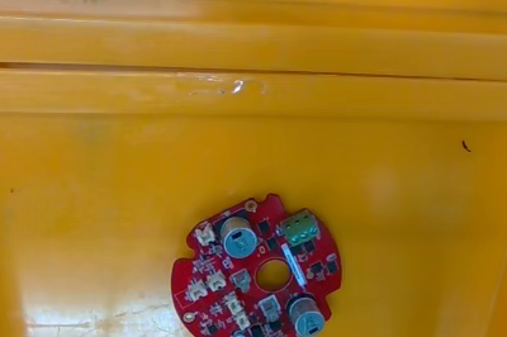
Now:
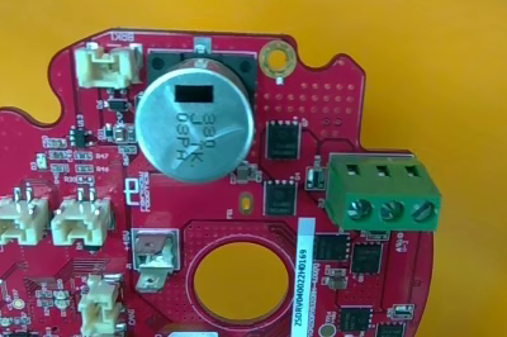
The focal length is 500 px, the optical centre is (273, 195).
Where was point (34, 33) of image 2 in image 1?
[149, 232]
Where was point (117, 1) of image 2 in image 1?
[183, 202]
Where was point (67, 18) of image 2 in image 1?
[162, 219]
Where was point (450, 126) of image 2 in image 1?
[369, 188]
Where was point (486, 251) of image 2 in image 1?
[420, 238]
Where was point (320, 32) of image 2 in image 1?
[284, 175]
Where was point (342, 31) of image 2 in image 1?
[295, 169]
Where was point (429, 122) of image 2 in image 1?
[357, 190]
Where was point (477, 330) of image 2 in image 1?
[439, 279]
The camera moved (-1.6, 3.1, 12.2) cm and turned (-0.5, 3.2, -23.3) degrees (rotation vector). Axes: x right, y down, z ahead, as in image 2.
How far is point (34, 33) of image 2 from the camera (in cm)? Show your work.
Match in image 1: (149, 232)
Lens distortion: small
Corrected for the turn = (149, 232) rotated by (0.5, -3.2, 23.3) degrees = (116, 170)
Parallax in y = 170 - 33 = 137 px
Pixels from centre = 170 - 195 = -25 px
Depth = (focal length * move down - pixels from centre * move ahead) / parallax = (500 * 3.1 - (-25) * 12.2) / 137 = (1550 - (-305)) / 137 = 1855 / 137 = 13.5 cm
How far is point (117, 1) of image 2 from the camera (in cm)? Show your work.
Match in image 1: (183, 202)
Lens distortion: small
Corrected for the turn = (183, 202) rotated by (0.5, -3.2, 23.3) degrees = (160, 156)
Parallax in y = 156 - 1 = 155 px
Pixels from centre = 156 - 195 = -39 px
Depth = (focal length * move down - pixels from centre * move ahead) / parallax = (500 * 3.1 - (-39) * 12.2) / 155 = (1550 - (-475.8)) / 155 = 2025.8 / 155 = 13.1 cm
